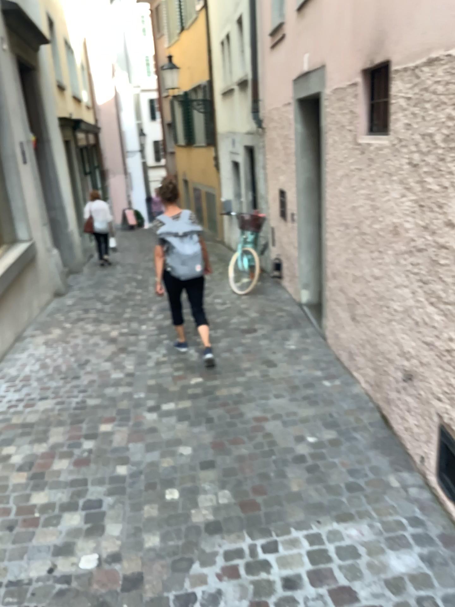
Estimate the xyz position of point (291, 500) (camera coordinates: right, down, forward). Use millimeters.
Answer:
(306, 956, 2418)

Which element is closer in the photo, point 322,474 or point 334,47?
point 322,474

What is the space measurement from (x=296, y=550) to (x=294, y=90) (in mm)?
3571

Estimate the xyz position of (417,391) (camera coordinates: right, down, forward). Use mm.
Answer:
(904, 448, 2439)

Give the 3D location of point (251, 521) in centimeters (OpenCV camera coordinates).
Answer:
(11, 100, 230)

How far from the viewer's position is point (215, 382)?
155 inches

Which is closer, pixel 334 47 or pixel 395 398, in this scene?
pixel 395 398

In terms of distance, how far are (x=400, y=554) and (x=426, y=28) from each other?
2.10 m

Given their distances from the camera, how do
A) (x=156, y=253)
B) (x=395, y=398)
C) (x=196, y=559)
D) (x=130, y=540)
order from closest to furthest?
(x=196, y=559) → (x=130, y=540) → (x=395, y=398) → (x=156, y=253)

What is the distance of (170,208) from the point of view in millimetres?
4203

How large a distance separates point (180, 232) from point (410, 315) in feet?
7.37

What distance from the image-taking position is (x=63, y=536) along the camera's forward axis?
2297 mm

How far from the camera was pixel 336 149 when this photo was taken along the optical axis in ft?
11.4

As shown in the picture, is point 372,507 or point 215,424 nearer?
point 372,507

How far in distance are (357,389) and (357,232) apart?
1.06 meters

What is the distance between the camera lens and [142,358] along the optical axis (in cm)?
459

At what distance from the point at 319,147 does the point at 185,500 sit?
9.43 feet

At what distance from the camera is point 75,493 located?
2.61 metres

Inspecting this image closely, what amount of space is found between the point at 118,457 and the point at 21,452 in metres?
0.59

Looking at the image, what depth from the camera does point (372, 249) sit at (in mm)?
2938

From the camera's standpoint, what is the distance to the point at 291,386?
3699 millimetres

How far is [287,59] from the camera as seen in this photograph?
4543mm

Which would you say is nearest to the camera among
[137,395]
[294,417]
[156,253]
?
[294,417]
